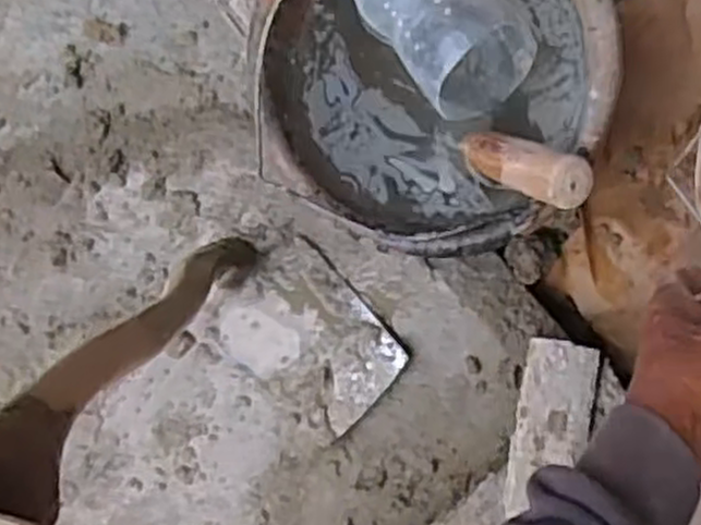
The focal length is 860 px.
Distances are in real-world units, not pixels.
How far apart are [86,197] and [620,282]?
0.735m

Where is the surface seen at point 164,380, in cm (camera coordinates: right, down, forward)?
(-23.3, 14.9, 114.2)

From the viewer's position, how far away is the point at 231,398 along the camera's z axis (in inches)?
43.65

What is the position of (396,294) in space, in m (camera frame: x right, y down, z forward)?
(0.057, 0.039, 1.051)

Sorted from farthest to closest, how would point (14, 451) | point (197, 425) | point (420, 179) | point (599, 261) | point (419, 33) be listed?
point (197, 425), point (599, 261), point (420, 179), point (419, 33), point (14, 451)

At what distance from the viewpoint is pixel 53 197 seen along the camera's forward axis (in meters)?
1.186

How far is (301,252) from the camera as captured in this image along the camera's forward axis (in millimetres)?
1088

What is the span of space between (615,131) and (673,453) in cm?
40.3

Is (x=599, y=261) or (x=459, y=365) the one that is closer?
(x=599, y=261)

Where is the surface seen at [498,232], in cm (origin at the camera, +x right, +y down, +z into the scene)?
(10.0, -2.0, 57.2)

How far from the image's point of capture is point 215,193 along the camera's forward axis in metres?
1.134

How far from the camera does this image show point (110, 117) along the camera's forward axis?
1166 mm

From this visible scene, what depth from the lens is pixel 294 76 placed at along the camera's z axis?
634 millimetres

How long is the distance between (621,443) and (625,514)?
35mm

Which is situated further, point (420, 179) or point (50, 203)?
point (50, 203)

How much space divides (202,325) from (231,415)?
0.118 m

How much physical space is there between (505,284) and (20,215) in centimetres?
73.8

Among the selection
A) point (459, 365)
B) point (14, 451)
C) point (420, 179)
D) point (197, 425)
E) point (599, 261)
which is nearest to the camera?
point (14, 451)

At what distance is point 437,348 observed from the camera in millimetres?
1030

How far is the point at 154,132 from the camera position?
1153 millimetres

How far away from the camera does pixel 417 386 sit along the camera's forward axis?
3.410 ft

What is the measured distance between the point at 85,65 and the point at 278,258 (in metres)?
0.376
